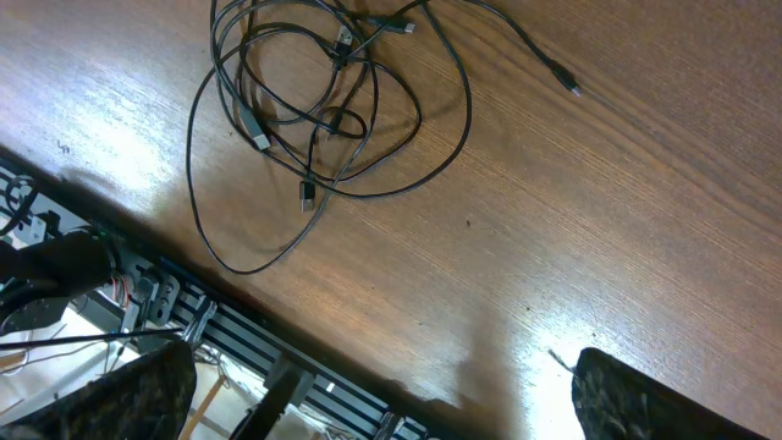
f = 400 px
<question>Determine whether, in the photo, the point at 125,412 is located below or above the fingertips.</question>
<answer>In the photo, the point at 125,412 is below the fingertips.</answer>
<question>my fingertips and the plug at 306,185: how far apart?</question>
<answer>My estimate: 298 millimetres.</answer>
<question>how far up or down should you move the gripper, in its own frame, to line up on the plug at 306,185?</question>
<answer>The gripper should go 56 millimetres down.</answer>
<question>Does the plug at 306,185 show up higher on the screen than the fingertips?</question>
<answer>Yes.</answer>
